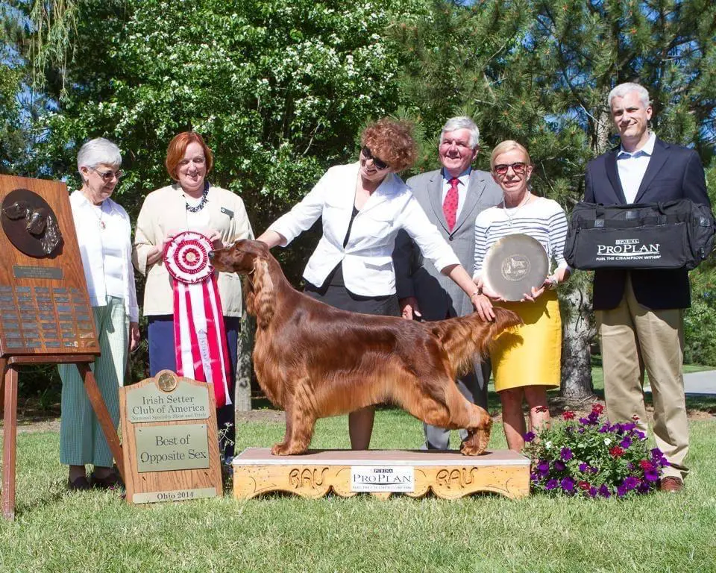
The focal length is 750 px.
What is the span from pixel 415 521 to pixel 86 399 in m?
2.27

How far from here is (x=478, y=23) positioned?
9.05m

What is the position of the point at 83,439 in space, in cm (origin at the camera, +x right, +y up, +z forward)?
(-169, -94, 460)

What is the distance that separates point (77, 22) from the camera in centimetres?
1153

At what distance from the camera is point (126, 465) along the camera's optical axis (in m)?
4.07

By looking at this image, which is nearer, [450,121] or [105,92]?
[450,121]

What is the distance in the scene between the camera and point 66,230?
416 cm

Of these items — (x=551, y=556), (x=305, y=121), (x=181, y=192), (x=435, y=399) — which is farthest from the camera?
(x=305, y=121)

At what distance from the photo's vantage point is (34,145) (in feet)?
42.1

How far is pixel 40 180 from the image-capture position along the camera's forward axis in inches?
164

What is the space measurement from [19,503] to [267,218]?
927cm

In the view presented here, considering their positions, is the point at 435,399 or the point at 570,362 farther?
the point at 570,362

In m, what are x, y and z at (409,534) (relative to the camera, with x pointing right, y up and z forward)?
(0.23, -1.11, 3.34)

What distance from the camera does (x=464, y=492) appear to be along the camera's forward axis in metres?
3.98

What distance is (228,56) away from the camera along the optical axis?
11.2m

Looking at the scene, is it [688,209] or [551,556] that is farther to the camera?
[688,209]

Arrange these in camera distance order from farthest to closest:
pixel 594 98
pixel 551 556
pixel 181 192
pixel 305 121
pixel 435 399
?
1. pixel 305 121
2. pixel 594 98
3. pixel 181 192
4. pixel 435 399
5. pixel 551 556

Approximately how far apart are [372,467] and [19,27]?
465 inches

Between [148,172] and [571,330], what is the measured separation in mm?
7242

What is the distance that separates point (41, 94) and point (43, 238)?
30.0 ft

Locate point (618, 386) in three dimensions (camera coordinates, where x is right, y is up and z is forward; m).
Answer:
(1.55, -0.60, 4.45)

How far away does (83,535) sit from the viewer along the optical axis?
342 centimetres

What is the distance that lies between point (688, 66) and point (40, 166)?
414 inches
